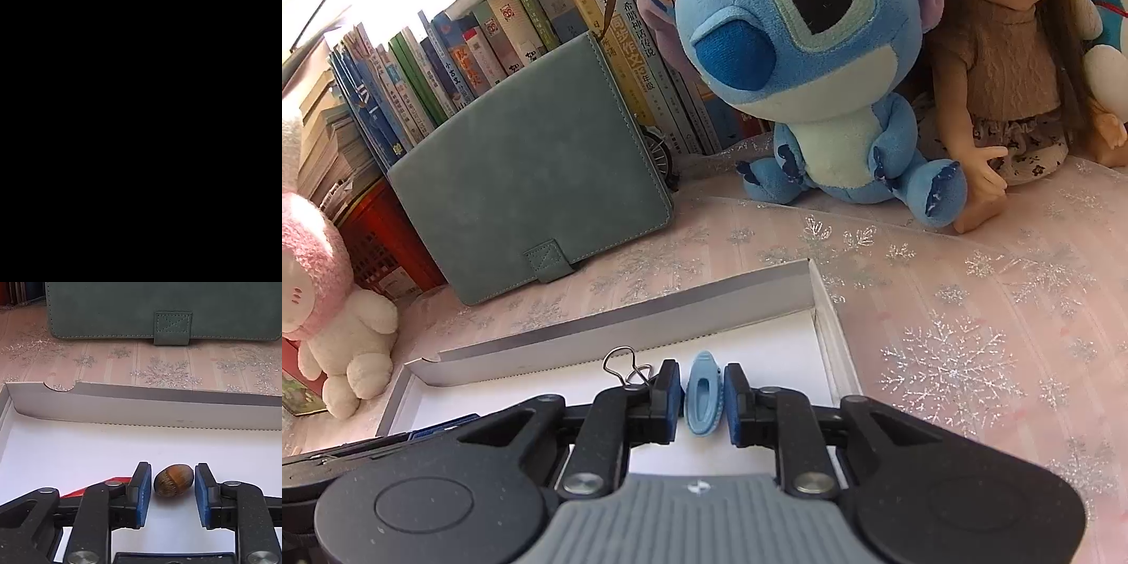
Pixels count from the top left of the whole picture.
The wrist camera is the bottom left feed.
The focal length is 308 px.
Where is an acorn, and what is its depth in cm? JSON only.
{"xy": [173, 480], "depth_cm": 16.3}
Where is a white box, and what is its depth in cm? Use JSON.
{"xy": [103, 404], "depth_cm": 18.9}
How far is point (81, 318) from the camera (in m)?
0.246
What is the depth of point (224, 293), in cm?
25.0
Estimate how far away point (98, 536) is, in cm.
6.9
